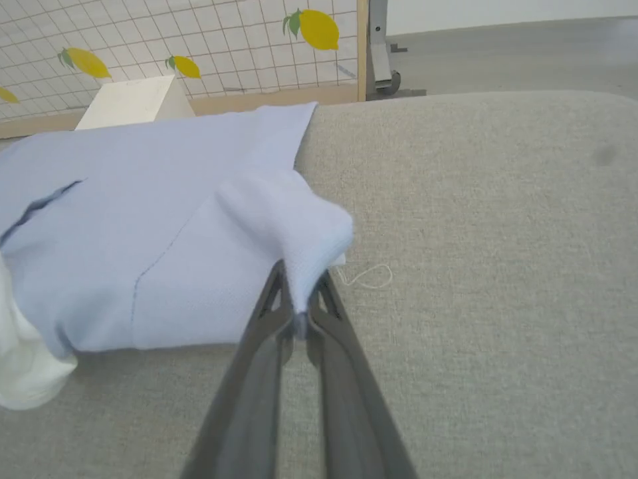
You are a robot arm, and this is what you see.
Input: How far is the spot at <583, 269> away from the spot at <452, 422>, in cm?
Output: 13.7 centimetres
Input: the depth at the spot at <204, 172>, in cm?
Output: 28.2 centimetres
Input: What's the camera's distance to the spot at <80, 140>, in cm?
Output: 35.2 centimetres
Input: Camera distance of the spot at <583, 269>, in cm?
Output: 23.0 centimetres
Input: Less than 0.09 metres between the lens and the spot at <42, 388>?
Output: No
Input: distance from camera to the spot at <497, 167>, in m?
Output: 0.278 metres
